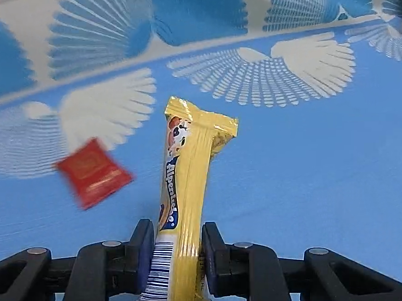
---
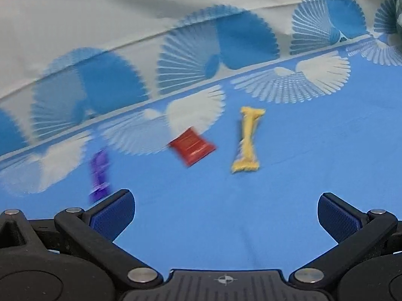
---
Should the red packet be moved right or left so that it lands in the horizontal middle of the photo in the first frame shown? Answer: right
